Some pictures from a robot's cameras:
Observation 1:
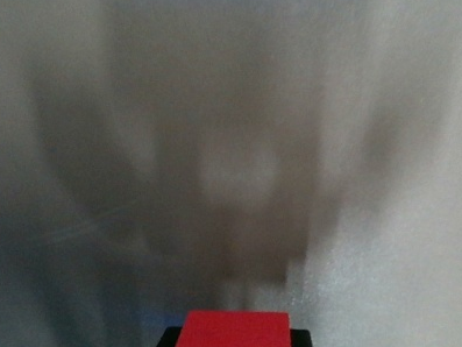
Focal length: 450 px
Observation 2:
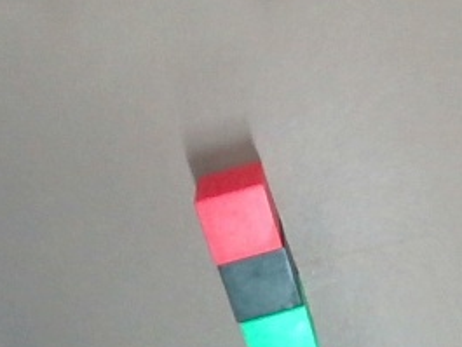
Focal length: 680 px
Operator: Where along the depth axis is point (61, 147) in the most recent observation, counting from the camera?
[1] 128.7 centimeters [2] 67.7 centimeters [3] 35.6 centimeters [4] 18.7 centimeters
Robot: 3
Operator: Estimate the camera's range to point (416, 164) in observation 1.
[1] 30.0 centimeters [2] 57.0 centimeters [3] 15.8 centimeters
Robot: 3
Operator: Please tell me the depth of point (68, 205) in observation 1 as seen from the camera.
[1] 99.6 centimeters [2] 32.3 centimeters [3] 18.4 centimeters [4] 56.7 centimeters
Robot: 3
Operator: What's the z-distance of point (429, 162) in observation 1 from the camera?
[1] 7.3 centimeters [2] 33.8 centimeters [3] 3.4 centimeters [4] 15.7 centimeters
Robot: 4
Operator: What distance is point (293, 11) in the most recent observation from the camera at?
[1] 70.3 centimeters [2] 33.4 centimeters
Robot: 2
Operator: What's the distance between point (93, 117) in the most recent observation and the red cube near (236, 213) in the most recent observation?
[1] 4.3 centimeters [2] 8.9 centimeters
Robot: 2
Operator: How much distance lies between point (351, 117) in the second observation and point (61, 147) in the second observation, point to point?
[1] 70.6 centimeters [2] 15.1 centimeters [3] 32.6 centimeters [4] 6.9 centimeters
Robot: 2
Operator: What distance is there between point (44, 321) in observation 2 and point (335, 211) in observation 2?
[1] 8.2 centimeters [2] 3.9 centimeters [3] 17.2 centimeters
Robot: 3
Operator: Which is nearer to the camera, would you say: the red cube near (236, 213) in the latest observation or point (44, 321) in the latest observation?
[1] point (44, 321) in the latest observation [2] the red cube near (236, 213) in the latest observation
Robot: 2
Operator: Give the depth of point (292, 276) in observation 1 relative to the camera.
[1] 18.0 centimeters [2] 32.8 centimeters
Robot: 1
